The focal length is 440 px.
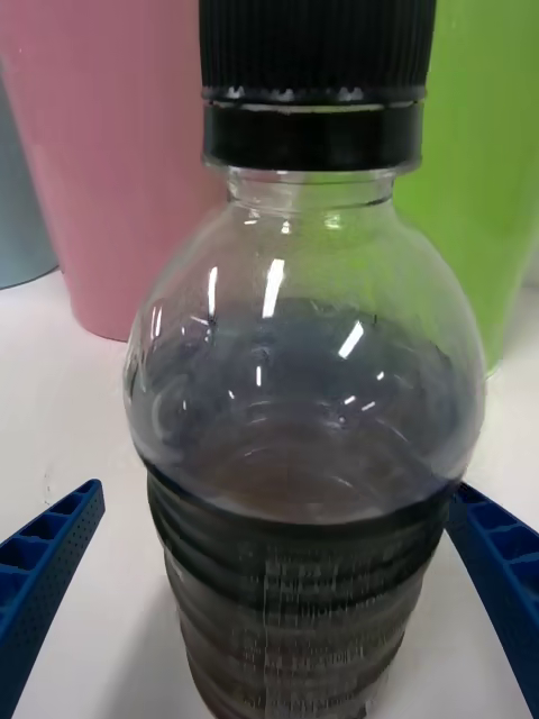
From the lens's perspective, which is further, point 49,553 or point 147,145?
point 147,145

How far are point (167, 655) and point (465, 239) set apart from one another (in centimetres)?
22.5

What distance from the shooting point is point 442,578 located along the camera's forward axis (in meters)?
0.178

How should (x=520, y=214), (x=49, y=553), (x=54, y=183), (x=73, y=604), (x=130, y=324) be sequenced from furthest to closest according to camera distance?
(x=130, y=324)
(x=54, y=183)
(x=520, y=214)
(x=73, y=604)
(x=49, y=553)

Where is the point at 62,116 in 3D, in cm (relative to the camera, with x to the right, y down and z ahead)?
(-11.1, -13.5, 24.0)

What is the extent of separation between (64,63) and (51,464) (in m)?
0.206

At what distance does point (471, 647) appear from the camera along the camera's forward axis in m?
0.156

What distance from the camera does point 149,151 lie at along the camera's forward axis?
0.251 meters

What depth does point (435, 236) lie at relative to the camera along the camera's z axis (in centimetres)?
22.2

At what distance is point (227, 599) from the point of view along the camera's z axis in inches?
3.31

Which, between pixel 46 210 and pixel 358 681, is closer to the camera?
pixel 358 681

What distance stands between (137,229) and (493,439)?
244 millimetres

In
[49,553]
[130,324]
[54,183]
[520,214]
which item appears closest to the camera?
[49,553]

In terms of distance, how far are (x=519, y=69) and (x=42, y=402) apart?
0.294 meters

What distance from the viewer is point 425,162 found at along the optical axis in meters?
0.202

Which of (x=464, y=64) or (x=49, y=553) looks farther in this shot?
(x=464, y=64)

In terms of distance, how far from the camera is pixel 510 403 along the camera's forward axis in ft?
0.881

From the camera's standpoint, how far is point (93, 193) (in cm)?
26.3

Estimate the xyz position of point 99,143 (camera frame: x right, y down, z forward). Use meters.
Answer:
(-0.093, -0.123, 0.245)

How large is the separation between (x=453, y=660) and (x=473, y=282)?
17.8 centimetres

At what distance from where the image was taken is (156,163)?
0.841ft

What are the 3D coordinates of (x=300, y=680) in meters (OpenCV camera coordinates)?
(0.008, 0.070, 0.096)

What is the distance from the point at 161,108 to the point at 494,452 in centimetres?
26.1
